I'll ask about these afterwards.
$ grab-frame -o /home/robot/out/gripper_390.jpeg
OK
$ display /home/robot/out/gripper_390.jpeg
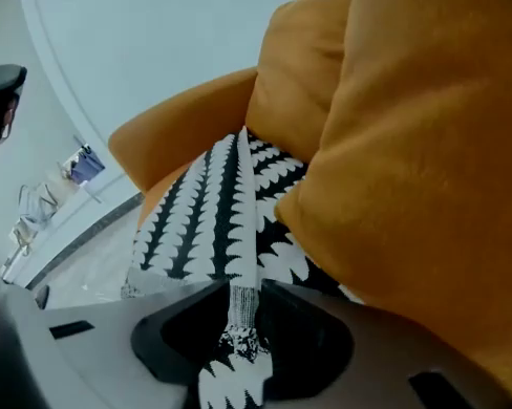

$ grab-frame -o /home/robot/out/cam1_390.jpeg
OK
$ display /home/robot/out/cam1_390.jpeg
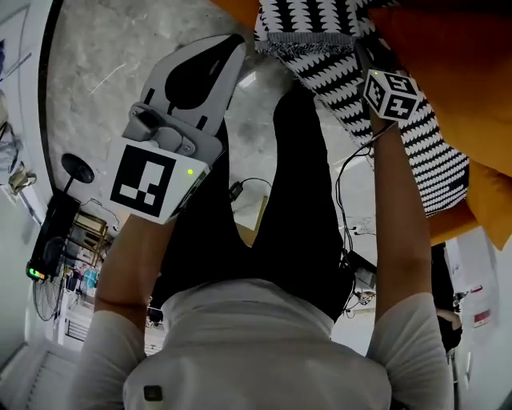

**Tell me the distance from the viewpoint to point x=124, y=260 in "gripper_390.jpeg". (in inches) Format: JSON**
{"estimate_in": 30.1}

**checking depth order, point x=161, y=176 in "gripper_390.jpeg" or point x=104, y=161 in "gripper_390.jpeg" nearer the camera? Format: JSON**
{"estimate": "point x=161, y=176 in \"gripper_390.jpeg\""}

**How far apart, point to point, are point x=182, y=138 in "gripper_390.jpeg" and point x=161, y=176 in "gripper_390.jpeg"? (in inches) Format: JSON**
{"estimate_in": 5.3}

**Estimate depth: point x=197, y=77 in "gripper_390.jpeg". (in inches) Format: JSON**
{"estimate_in": 34.7}

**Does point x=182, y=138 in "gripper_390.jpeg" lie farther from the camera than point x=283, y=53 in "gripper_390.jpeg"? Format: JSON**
{"estimate": true}

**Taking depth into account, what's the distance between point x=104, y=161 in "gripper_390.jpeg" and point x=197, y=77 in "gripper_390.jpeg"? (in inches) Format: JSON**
{"estimate_in": 36.2}

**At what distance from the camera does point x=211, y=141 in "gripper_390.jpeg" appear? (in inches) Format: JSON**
{"estimate_in": 17.3}

